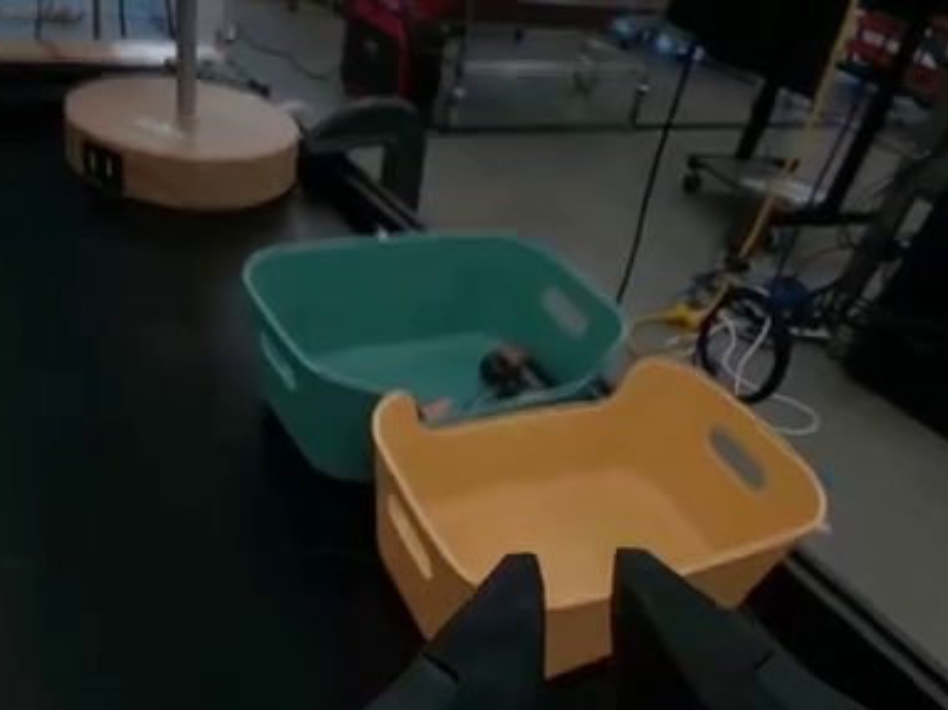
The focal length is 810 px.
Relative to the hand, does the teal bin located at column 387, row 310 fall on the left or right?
Left.

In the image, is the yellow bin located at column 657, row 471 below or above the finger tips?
Above.

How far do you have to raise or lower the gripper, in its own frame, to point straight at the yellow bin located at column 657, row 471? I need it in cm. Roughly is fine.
8 cm down.

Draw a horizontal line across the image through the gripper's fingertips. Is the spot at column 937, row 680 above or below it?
Below.

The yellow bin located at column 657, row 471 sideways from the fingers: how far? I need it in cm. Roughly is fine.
6 cm to the right.

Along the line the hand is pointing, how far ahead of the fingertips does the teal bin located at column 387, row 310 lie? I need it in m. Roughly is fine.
0.29 m.

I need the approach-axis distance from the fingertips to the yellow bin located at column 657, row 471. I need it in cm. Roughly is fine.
23 cm.

